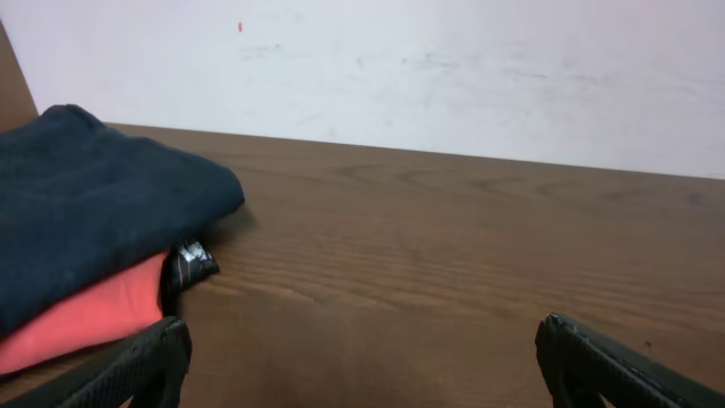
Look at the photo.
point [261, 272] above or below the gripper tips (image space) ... above
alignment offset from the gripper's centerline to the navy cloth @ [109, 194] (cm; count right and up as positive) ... (-20.1, -4.7)
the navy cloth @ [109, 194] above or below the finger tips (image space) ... above
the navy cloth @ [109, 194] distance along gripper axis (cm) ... 19.0
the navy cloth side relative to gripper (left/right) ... left
